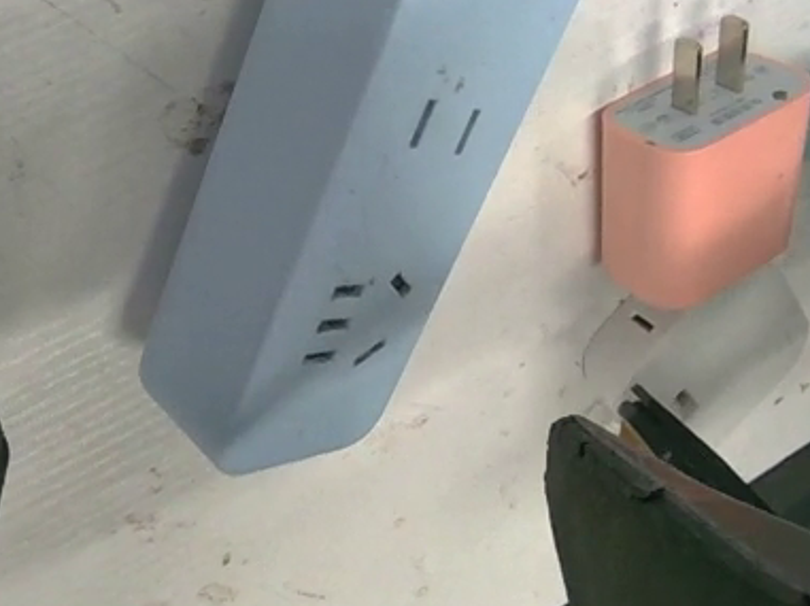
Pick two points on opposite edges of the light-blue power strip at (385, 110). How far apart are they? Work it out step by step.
Actual size ≈ 4.6 cm
Edge pixels: (250, 48), (501, 164)
Size in the image = √((501 - 250)² + (164 - 48)²) = 277 px
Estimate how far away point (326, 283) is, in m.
0.147
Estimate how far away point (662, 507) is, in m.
0.101
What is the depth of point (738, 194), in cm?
19.8
